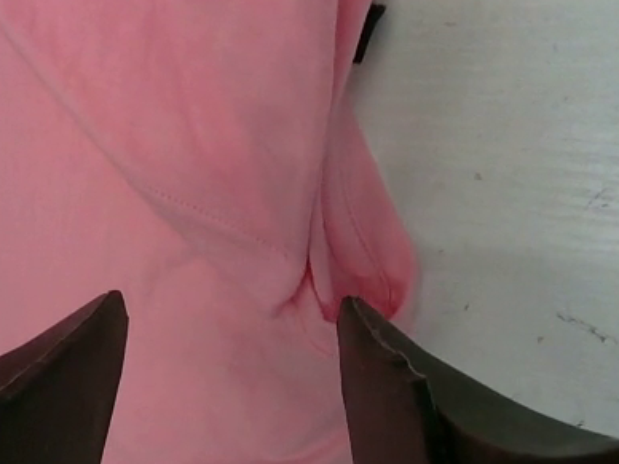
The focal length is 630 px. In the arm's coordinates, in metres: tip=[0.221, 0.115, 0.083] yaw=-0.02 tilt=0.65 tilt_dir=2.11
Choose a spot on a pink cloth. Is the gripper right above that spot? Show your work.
Pink cloth: pixel (45, 72)
Going straight down, the gripper lands at: (306, 234)
Error right in the image ≈ -0.102 m
Error up in the image ≈ 0.046 m
Image right, in the arm's axes = (cos(yaw), sin(yaw)) = (cos(-0.02), sin(-0.02)) = (1.000, -0.020)
Image up, in the arm's axes = (-sin(yaw), cos(yaw)) = (0.020, 1.000)
Move = error right * image right + error up * image up = -0.102 * (1.000, -0.020) + 0.046 * (0.020, 1.000) = (-0.101, 0.048) m
New position = tip + move = (0.221, 0.115) + (-0.101, 0.048) = (0.120, 0.163) m
Length of the move = sqrt((-0.101)^2 + 0.048^2) = 0.112 m
Lined up (within 0.02 m)? 0.112 >= 0.02, so no
